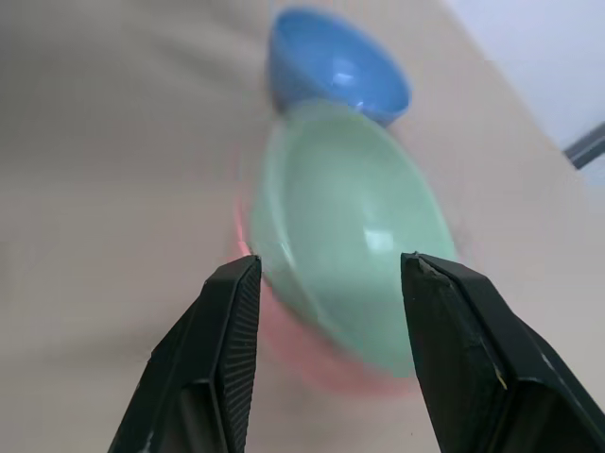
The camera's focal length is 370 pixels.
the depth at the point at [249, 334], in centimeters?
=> 8.1 centimeters
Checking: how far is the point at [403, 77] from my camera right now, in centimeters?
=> 34.0 centimeters
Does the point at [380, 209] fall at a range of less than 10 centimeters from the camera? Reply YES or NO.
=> NO
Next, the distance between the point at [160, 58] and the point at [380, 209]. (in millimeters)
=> 199 millimeters
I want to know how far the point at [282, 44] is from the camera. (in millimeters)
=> 287 millimeters
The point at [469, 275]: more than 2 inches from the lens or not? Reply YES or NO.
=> YES
